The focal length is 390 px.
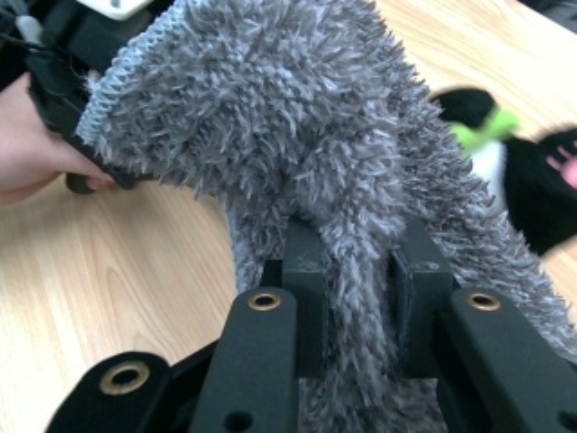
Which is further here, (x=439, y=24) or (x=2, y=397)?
(x=439, y=24)

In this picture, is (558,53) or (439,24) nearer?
(558,53)

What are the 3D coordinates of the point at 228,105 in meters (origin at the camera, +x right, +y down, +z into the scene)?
(-0.014, -0.025, 0.091)

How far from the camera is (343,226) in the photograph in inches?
3.29

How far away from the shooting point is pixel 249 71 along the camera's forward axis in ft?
0.293

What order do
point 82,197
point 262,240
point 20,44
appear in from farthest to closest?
point 82,197 → point 20,44 → point 262,240

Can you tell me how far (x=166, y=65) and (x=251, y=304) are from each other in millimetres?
57

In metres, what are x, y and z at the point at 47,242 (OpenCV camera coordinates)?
(-0.189, 0.021, 0.323)

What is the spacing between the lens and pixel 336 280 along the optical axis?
0.081 m

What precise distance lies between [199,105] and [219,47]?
0.54 inches

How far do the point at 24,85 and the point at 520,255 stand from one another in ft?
0.930

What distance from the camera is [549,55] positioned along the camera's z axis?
1.152 feet

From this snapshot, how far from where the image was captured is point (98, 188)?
0.322 metres

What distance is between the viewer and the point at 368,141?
0.284 ft

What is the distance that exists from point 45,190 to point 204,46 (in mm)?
324

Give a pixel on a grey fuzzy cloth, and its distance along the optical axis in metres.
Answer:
[298, 116], 0.088 metres

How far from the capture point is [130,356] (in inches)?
2.50

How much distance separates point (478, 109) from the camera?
7.16 inches
